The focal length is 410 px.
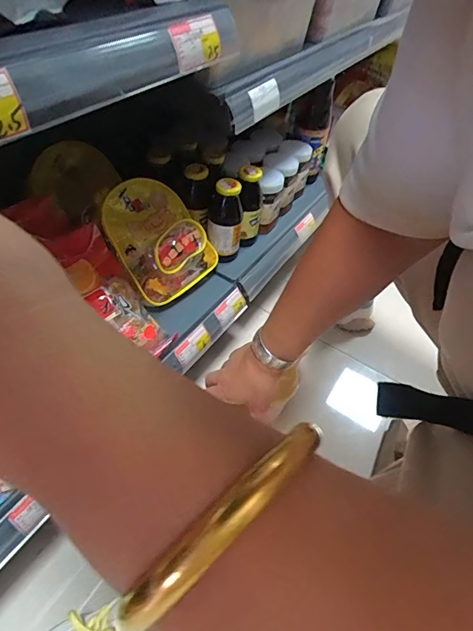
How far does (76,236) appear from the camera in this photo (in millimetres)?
565

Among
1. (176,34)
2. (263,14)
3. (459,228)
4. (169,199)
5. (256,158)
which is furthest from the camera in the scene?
(256,158)

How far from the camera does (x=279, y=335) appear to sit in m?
0.433

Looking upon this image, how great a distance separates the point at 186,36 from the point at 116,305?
0.331m

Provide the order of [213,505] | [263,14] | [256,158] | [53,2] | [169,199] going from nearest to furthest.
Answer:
[213,505] → [53,2] → [263,14] → [169,199] → [256,158]

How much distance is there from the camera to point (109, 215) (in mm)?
602

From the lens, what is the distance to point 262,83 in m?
0.578

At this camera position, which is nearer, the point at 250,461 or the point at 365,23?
the point at 250,461

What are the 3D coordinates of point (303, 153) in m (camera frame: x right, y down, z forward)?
(0.142, -0.342, 0.865)

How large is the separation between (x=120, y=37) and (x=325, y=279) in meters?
0.265

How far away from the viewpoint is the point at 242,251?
0.778 meters

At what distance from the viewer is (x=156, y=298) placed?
649 millimetres

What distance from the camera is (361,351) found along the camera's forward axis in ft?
3.145

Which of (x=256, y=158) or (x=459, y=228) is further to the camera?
(x=256, y=158)

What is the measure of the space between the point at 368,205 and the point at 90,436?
301 mm

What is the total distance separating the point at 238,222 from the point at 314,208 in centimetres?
28.4

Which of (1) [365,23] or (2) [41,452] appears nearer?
(2) [41,452]

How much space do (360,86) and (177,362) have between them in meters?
1.247

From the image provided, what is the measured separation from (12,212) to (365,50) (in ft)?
2.514

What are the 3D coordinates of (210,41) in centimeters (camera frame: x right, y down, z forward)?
(-2.8, -28.7, 42.9)

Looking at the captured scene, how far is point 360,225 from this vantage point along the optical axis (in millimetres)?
355

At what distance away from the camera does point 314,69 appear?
2.275ft

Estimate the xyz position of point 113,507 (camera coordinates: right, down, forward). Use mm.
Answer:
(-26, 41, 86)
